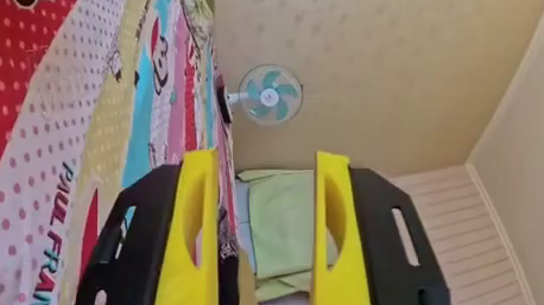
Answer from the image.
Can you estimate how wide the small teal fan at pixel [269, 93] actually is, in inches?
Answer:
16.0 in wide.
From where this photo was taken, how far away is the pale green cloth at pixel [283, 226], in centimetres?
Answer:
Close to 286.3 cm.
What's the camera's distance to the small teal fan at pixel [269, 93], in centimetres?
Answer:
Depth: 207.0 cm.
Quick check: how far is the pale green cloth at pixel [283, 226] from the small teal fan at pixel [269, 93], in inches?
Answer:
My estimate is 49.9 in.
